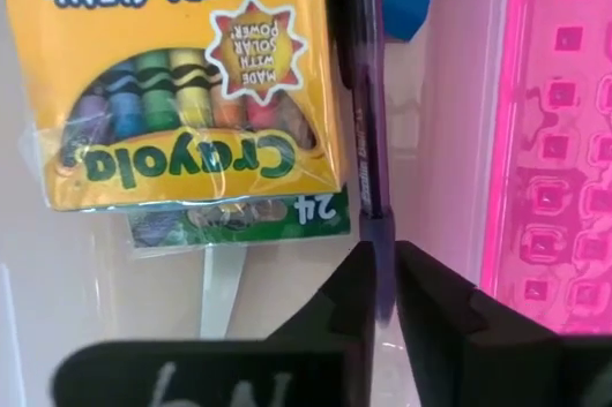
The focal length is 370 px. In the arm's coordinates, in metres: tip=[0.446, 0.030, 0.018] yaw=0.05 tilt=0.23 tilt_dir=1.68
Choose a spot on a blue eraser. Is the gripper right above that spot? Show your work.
Blue eraser: pixel (404, 19)
Where the gripper would land: (379, 243)
Error right in the image ≈ 0.007 m
Error up in the image ≈ 0.071 m
Image right, in the arm's axes = (cos(yaw), sin(yaw)) = (cos(0.05), sin(0.05)) = (0.999, 0.050)
Image up, in the arm's axes = (-sin(yaw), cos(yaw)) = (-0.050, 0.999)
Move = error right × image right + error up × image up = 0.007 × (0.999, 0.050) + 0.071 × (-0.050, 0.999) = (0.003, 0.071) m
Goal = tip + move = (0.446, 0.030) + (0.003, 0.071) = (0.449, 0.101) m
Length of the move = √(0.003² + 0.071²) = 0.071 m
Lined up (within 0.02 m)? 0.071 ≥ 0.02, so no
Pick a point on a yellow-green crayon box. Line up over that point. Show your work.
Yellow-green crayon box: pixel (179, 77)
Where the gripper would land: (379, 243)
Error right in the image ≈ -0.048 m
Error up in the image ≈ 0.047 m
Image right, in the arm's axes = (cos(yaw), sin(yaw)) = (cos(0.05), sin(0.05)) = (0.999, 0.050)
Image up, in the arm's axes = (-sin(yaw), cos(yaw)) = (-0.050, 0.999)
Move = error right × image right + error up × image up = -0.048 × (0.999, 0.050) + 0.047 × (-0.050, 0.999) = (-0.050, 0.045) m
Goal = tip + move = (0.446, 0.030) + (-0.050, 0.045) = (0.396, 0.075) m
Length of the move = √((-0.050)² + 0.045²) = 0.067 m
Lined up already (within 0.02 m)? 0.067 ≥ 0.02, so no
